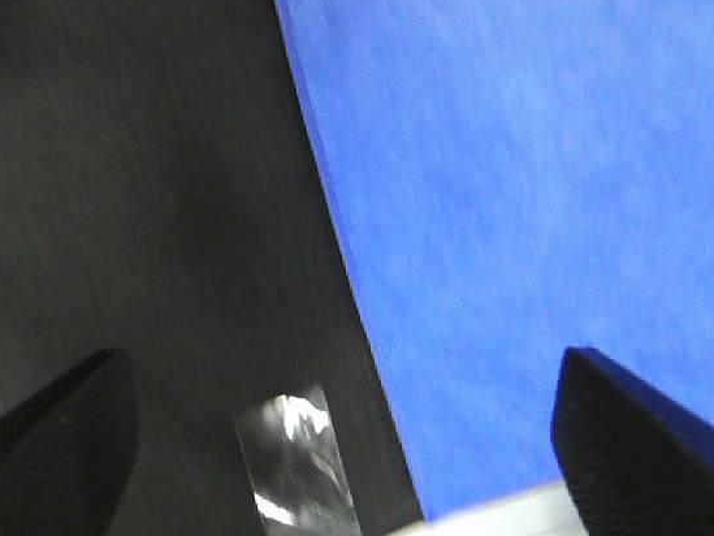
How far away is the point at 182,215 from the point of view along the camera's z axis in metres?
0.29

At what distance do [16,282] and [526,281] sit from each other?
0.23 m

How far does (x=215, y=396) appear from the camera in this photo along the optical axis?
0.31 metres

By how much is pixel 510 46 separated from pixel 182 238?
17.5 cm

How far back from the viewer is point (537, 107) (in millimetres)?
302

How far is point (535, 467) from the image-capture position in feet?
1.07

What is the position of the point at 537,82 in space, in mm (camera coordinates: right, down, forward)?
(85, -87, 299)

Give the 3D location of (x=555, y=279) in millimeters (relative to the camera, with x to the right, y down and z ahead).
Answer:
(97, 5, 318)

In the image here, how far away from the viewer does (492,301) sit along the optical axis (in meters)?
0.32

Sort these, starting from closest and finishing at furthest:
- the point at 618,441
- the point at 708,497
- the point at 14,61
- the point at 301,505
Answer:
the point at 708,497
the point at 618,441
the point at 14,61
the point at 301,505

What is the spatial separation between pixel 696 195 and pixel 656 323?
0.218ft

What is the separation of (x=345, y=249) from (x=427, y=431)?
0.10 metres

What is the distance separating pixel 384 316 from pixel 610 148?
136 millimetres

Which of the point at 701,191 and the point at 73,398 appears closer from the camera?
the point at 73,398

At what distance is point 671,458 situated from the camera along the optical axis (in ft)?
0.28

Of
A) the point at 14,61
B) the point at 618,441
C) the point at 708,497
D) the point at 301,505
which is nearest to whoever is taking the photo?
the point at 708,497

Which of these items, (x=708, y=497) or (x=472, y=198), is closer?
(x=708, y=497)

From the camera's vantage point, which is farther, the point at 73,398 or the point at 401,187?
the point at 401,187

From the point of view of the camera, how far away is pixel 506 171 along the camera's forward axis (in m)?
0.30

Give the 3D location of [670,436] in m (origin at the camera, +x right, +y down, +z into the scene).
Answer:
(0.042, 0.022, 0.089)

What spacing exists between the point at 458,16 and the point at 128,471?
244 mm

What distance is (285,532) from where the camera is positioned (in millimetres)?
327

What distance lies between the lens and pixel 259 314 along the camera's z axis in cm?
30.3
